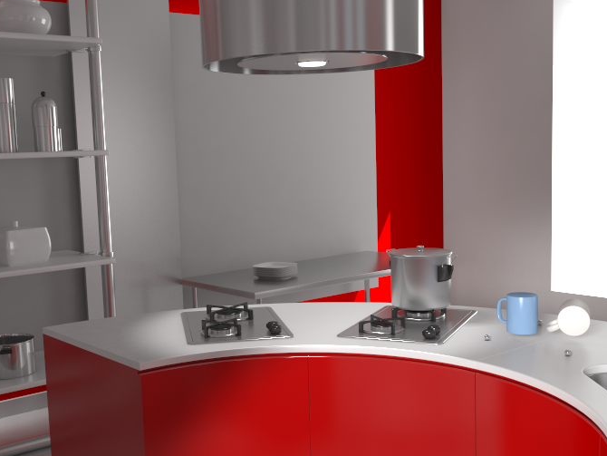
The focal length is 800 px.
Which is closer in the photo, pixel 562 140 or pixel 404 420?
pixel 404 420

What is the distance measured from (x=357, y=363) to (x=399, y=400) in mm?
146

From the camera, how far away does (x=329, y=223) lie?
5.46 metres

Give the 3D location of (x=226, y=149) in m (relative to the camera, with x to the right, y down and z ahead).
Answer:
(-0.47, -0.48, 4.87)

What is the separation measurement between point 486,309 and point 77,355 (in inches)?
49.9

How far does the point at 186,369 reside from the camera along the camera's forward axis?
2.09 metres

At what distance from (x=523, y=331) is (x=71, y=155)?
227cm

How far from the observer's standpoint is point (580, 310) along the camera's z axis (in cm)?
209

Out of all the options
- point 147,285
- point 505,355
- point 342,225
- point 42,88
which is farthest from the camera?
point 342,225

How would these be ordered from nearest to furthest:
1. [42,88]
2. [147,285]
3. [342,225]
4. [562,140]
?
1. [42,88]
2. [147,285]
3. [342,225]
4. [562,140]

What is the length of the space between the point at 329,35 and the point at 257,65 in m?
0.41

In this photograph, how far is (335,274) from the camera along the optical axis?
15.2 ft

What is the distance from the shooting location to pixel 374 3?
208 cm

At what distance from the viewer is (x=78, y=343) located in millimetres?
2286

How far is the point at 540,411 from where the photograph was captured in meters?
1.79

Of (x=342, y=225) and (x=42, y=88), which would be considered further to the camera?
(x=342, y=225)

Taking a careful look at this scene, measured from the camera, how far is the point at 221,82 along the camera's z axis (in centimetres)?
482

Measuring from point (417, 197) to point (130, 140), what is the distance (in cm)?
283

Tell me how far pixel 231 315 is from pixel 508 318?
0.84 metres

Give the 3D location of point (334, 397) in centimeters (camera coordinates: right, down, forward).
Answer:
(8, 46, 217)

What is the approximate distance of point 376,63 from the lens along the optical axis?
103 inches

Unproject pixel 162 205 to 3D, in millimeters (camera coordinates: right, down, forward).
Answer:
(-796, -128, 4515)
